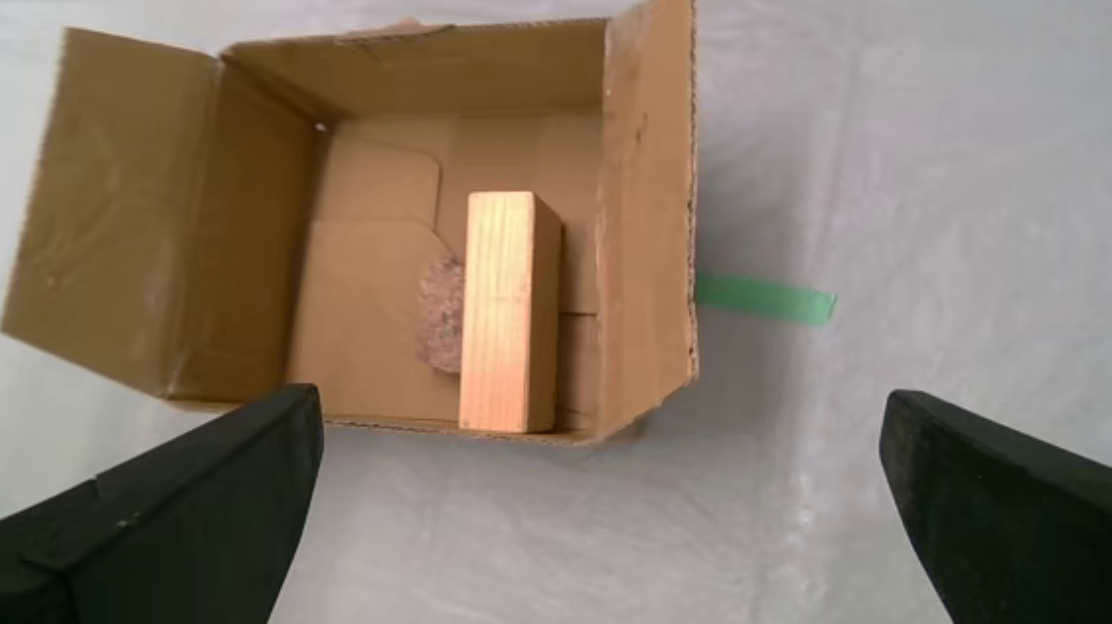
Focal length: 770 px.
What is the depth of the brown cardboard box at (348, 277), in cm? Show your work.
Actual span: about 21.8 cm
Endpoints: (347, 34), (350, 423)
Span in pixels = sqrt((350 - 347)^2 + (423 - 34)^2) = 389 px
Distance = focal length * actual span / span in pixels = 770 * 21.8 / 389 = 43.2 cm
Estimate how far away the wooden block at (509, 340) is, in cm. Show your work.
Actual span: about 11.7 cm
Endpoints: (506, 431), (515, 193)
Span in pixels = sqrt((515 - 506)^2 + (431 - 193)^2) = 238 px
Distance = focal length * actual span / span in pixels = 770 * 11.7 / 238 = 37.9 cm
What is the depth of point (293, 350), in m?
0.470
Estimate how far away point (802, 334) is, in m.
0.399
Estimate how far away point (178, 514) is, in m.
0.071
